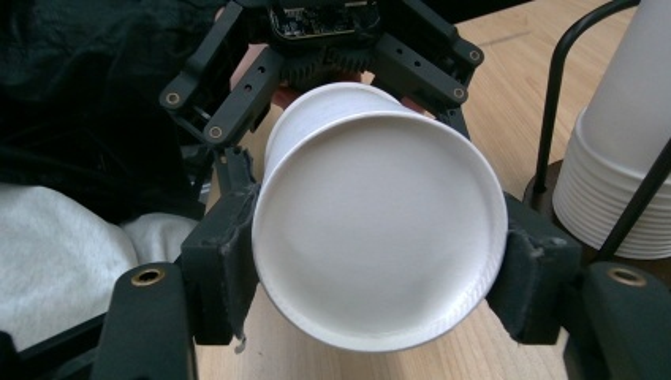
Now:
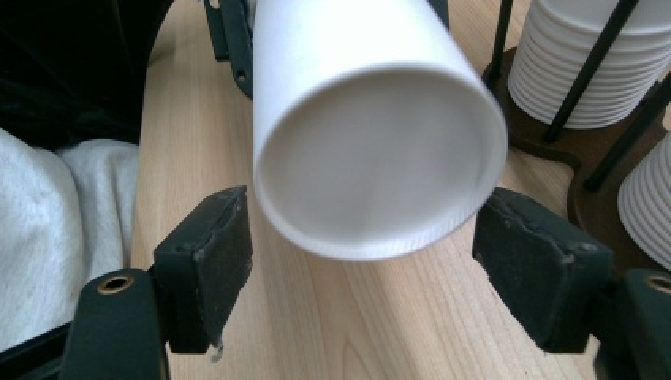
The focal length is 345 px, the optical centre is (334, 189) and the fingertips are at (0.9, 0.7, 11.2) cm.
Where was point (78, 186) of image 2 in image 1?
[137, 254]
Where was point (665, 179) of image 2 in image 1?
out of view
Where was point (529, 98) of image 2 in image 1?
[575, 223]
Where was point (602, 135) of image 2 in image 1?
[654, 266]
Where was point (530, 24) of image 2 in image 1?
[573, 158]
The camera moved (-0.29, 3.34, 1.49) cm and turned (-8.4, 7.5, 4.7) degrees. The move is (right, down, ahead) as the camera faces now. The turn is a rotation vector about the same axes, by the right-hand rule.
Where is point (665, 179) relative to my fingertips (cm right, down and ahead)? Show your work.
Same point in image 1: out of view, so can't triangulate
Estimated depth: about 14.8 cm
Right of the camera = (x - centre x) * depth / focal length = (665 - 334) * 14.8 / 345 = 14.2 cm
Down from the camera = (y - centre y) * depth / focal length = (179 - 189) * 14.8 / 345 = -0.4 cm
From the fingertips = (right, down, depth) - fingertips = (14.2, -0.4, 14.8) - (0.9, 0.7, 11.2) = (13.3, -1.1, 3.6) cm
If I closed now, would that point be between the fingertips? no
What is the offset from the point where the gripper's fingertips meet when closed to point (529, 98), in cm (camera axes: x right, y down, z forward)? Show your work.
Same point in image 1: (575, 223)
Lens distortion: small
Without the rotation = (575, 223) rotated by (8.4, -7.5, -4.7) degrees = (513, 155)
Shift in y = 155 - 98 = 57 px
Pixels from centre = 155 - 189 = -34 px
Depth = (focal length * move down - pixels from centre * move ahead) / shift = (345 * 3.34 - (-34) * 1.49) / 57 = (1152.3 - (-50.66)) / 57 = 1202.96 / 57 = 21.1 cm
Right of the camera = (x - centre x) * depth / focal length = (529 - 334) * 21.1 / 345 = 11.9 cm
Down from the camera = (y - centre y) * depth / focal length = (98 - 189) * 21.1 / 345 = -5.6 cm
From the fingertips = (right, down, depth) - fingertips = (11.9, -5.6, 21.1) - (0.9, 0.7, 11.2) = (11.0, -6.3, 9.9) cm
If I closed now, would that point be between the fingertips? no
